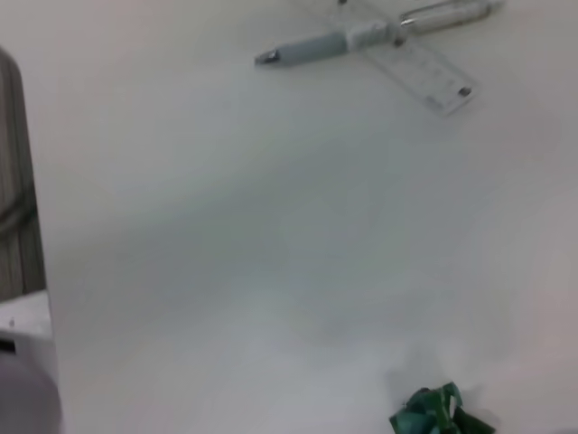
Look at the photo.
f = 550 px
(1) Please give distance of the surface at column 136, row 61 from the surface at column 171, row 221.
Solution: About 0.115 m
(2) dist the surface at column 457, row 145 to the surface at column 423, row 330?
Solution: About 0.103 m
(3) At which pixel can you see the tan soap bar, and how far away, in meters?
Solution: Can't see any tan soap bar
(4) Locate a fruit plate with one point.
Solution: No fruit plate in this image
